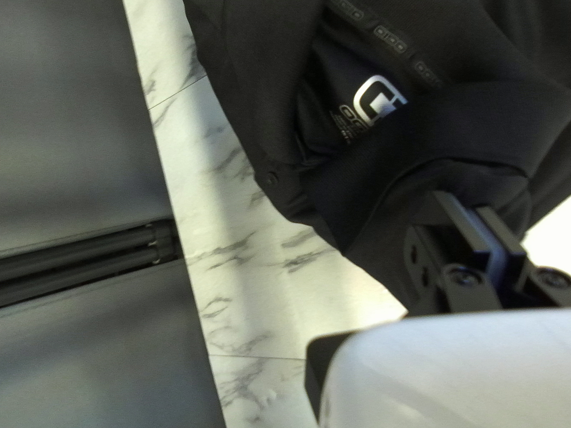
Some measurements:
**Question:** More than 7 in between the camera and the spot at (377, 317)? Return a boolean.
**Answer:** true

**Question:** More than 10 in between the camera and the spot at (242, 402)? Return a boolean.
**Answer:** true

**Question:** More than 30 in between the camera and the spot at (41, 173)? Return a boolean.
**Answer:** false

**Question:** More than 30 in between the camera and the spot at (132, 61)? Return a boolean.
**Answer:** false

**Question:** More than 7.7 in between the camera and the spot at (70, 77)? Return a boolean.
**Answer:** true

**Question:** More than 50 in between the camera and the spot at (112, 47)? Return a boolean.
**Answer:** false

